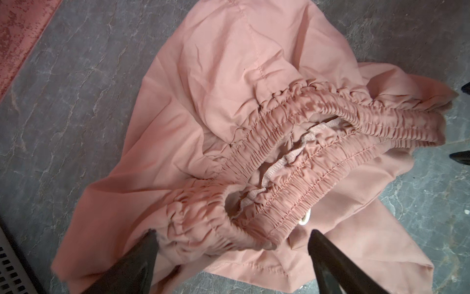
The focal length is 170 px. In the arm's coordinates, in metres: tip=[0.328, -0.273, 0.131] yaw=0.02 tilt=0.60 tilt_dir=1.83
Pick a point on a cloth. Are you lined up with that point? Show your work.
Cloth: at (255, 74)
Going straight down, the gripper lands at: (233, 236)
Gap right in the picture ≈ 0.015 m
Gap up in the picture ≈ 0.118 m
Picture right, in the arm's axes = (cos(yaw), sin(yaw)) = (cos(0.02), sin(0.02)) = (1.000, 0.020)
Picture up, in the arm's axes = (-sin(yaw), cos(yaw)) = (-0.020, 1.000)
Move = gap right × picture right + gap up × picture up = 0.015 × (1.000, 0.020) + 0.118 × (-0.020, 1.000) = (0.013, 0.118) m
New position = tip + move = (0.328, -0.273) + (0.013, 0.118) = (0.341, -0.155) m
Length of the move = √(0.013² + 0.118²) = 0.119 m
Lined up (within 0.02 m)? 0.119 ≥ 0.02, so no
